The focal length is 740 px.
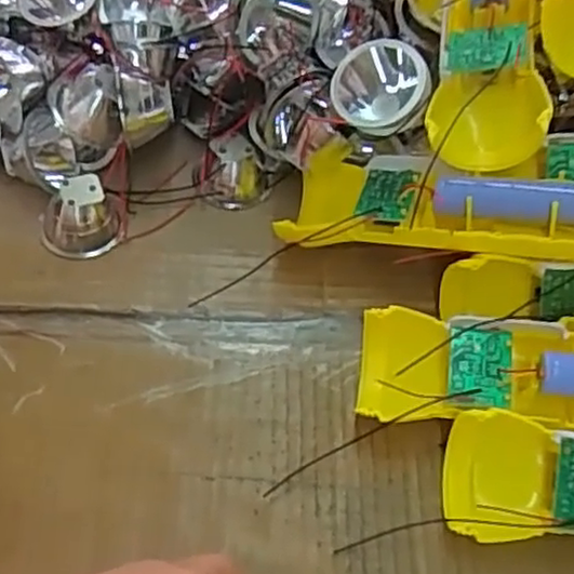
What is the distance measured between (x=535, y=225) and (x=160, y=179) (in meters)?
0.186

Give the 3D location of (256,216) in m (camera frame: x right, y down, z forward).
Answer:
(-0.017, -0.036, 0.386)

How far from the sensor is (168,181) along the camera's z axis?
1.274ft

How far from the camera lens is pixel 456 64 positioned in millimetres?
340

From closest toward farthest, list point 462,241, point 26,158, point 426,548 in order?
point 426,548, point 462,241, point 26,158

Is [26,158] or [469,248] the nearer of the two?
[469,248]

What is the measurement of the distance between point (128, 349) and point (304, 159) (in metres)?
0.125

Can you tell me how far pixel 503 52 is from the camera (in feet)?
1.086

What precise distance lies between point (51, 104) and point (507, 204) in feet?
0.722

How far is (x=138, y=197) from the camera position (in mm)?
381

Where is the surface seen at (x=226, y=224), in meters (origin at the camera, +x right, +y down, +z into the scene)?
(-0.032, -0.031, 0.382)

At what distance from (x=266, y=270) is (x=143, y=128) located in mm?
93

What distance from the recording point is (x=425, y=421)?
0.320 meters

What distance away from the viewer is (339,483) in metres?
0.312

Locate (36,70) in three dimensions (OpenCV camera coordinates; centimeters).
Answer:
(-12.2, -10.3, 35.7)

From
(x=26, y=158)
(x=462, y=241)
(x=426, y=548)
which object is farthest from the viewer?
(x=26, y=158)

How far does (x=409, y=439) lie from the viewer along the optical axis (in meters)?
0.322

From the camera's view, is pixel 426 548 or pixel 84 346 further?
pixel 84 346

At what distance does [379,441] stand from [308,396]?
0.038 metres

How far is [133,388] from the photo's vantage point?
0.334 metres

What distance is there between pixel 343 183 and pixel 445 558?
185 millimetres

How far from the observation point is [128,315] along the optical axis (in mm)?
349

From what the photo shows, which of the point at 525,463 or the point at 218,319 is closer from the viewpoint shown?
the point at 525,463
